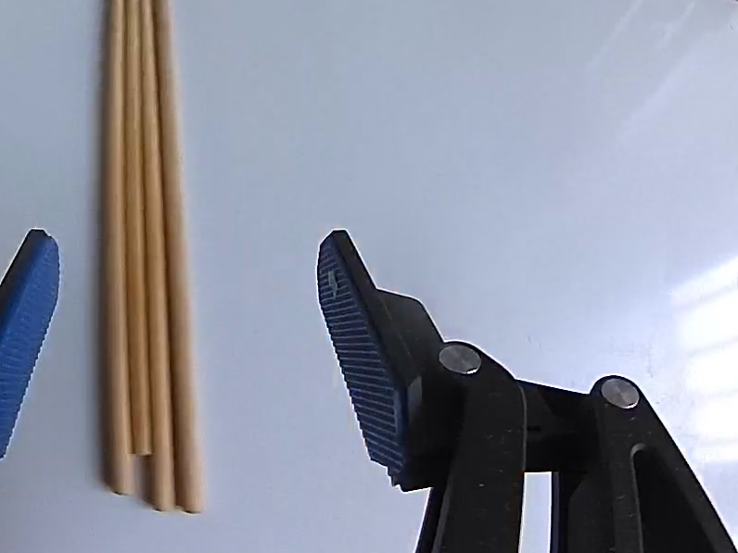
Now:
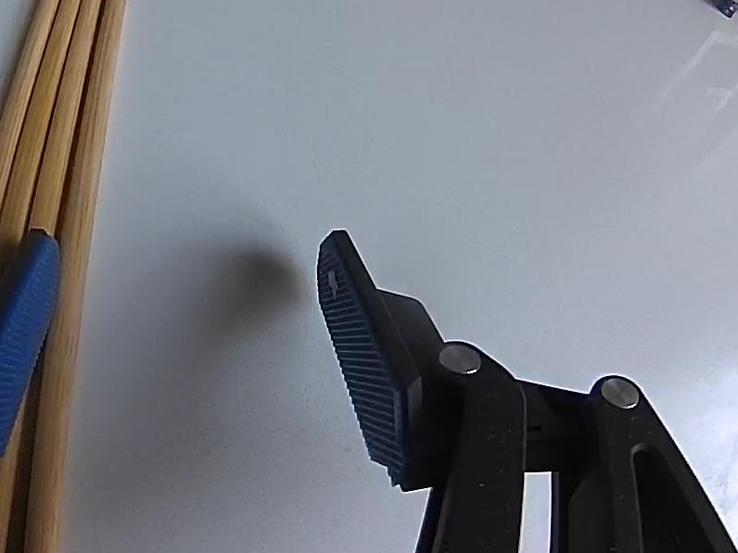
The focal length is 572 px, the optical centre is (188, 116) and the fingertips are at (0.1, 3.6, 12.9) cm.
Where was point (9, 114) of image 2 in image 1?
[111, 170]
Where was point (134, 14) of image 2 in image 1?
[181, 65]
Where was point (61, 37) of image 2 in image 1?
[133, 96]
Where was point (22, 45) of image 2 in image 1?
[104, 107]
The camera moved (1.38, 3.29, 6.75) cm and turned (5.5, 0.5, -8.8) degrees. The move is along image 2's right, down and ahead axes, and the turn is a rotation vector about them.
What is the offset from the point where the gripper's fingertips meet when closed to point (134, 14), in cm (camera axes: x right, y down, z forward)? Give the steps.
Same point in image 1: (181, 65)
Lens distortion: small
Without the rotation = (181, 65) rotated by (-5.5, -0.5, 8.8) degrees = (180, 119)
Disparity in y = 119 - 14 = 105 px
Pixels from centre = 119 - 116 = 3 px
Depth = (focal length * move down - pixels from centre * move ahead) / disparity = (572 * 3.29 - 3 * 6.75) / 105 = (1881.88 - 20.25) / 105 = 1861.63 / 105 = 17.7 cm
Right of the camera = (x - centre x) * depth / focal length = (134 - 188) * 17.7 / 572 = -1.7 cm
Down from the camera = (y - centre y) * depth / focal length = (14 - 116) * 17.7 / 572 = -3.2 cm
Offset = (right, down, depth) - fingertips = (-1.7, -3.2, 17.7) - (0.1, 3.6, 12.9) = (-1.8, -6.8, 4.8) cm
Would the fingertips close on that exact spot? no
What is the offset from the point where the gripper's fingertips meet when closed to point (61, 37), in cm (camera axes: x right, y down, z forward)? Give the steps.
Same point in image 1: (133, 96)
Lens distortion: small
Without the rotation = (133, 96) rotated by (-5.5, -0.5, 8.8) degrees = (127, 142)
Disparity in y = 142 - 37 = 105 px
Pixels from centre = 142 - 116 = 26 px
Depth = (focal length * move down - pixels from centre * move ahead) / disparity = (572 * 3.29 - 26 * 6.75) / 105 = (1881.88 - 175.5) / 105 = 1706.38 / 105 = 16.3 cm
Right of the camera = (x - centre x) * depth / focal length = (61 - 188) * 16.3 / 572 = -3.6 cm
Down from the camera = (y - centre y) * depth / focal length = (37 - 116) * 16.3 / 572 = -2.3 cm
Offset = (right, down, depth) - fingertips = (-3.6, -2.3, 16.3) - (0.1, 3.6, 12.9) = (-3.7, -5.9, 3.4) cm
Would the fingertips close on that exact spot? no
